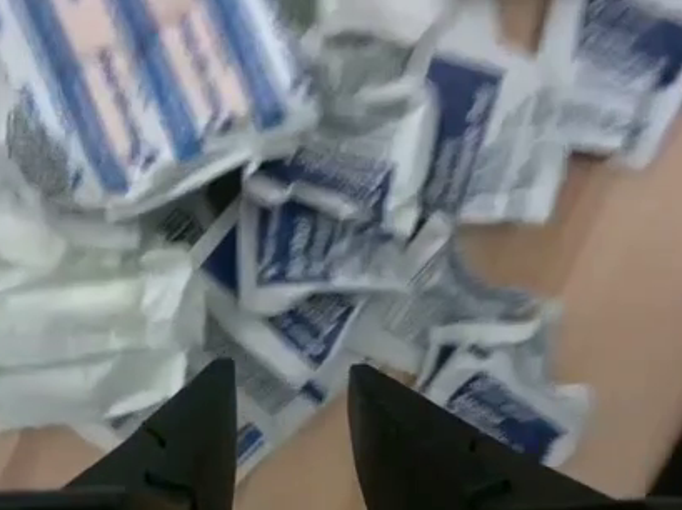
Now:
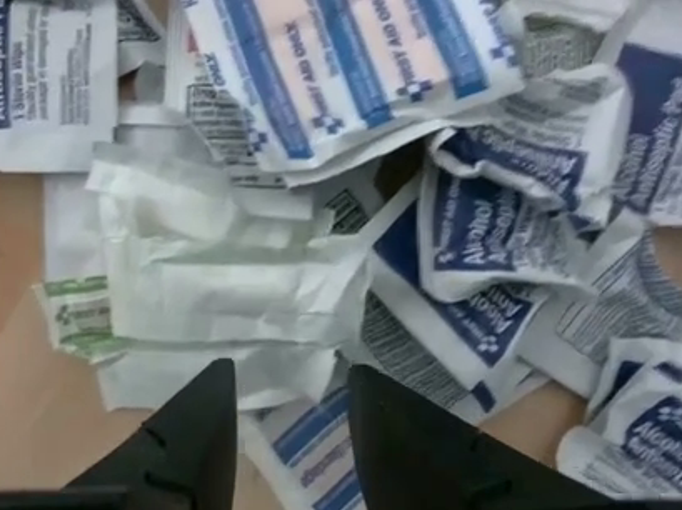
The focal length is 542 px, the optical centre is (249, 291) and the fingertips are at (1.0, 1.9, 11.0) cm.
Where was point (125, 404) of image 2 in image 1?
[12, 425]
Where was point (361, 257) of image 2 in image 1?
[191, 273]
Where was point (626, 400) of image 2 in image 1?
[443, 379]
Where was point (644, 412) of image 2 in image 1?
[459, 387]
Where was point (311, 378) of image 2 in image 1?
[170, 381]
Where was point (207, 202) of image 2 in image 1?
[39, 231]
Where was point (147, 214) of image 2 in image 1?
out of view
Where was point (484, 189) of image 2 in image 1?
[299, 208]
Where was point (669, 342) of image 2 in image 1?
[478, 325]
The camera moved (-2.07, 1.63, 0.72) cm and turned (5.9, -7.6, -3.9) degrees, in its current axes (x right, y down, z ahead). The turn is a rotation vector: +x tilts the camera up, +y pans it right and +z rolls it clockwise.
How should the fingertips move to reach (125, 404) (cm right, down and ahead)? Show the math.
In image 1: (12, 425)
Lens distortion: small
With the camera's turn undone = (12, 425) rotated by (-5.9, 7.6, 3.9) degrees = (78, 464)
Shift in y = 464 - 404 = 60 px
Pixels from centre = 464 - 291 = 173 px
Depth = (focal length * move down - pixels from centre * move ahead) / shift = (542 * 1.63 - 173 * 0.72) / 60 = (883.46 - 124.56) / 60 = 758.9 / 60 = 12.6 cm
Right of the camera = (x - centre x) * depth / focal length = (125 - 249) * 12.6 / 542 = -2.9 cm
Down from the camera = (y - centre y) * depth / focal length = (404 - 291) * 12.6 / 542 = 2.6 cm
From the fingertips = (right, down, depth) - fingertips = (-2.9, 2.6, 12.6) - (1.0, 1.9, 11.0) = (-3.9, 0.7, 1.6) cm
Between the fingers? maybe
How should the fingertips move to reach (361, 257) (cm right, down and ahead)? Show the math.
In image 1: (191, 273)
Lens distortion: small
With the camera's turn undone = (191, 273) rotated by (-5.9, 7.6, 3.9) degrees = (263, 327)
Shift in x = 263 - 361 = -98 px
Pixels from centre = 263 - 249 = 14 px
Depth = (focal length * move right - pixels from centre * move ahead) / shift = (542 * (-2.07) - 14 * 0.72) / (-98) = (-1121.94 - 10.08) / (-98) = -1132.02 / (-98) = 11.6 cm
Right of the camera = (x - centre x) * depth / focal length = (361 - 249) * 11.6 / 542 = 2.4 cm
Down from the camera = (y - centre y) * depth / focal length = (257 - 291) * 11.6 / 542 = -0.7 cm
From the fingertips = (right, down, depth) - fingertips = (2.4, -0.7, 11.6) - (1.0, 1.9, 11.0) = (1.4, -2.6, 0.6) cm
Between the fingers? no
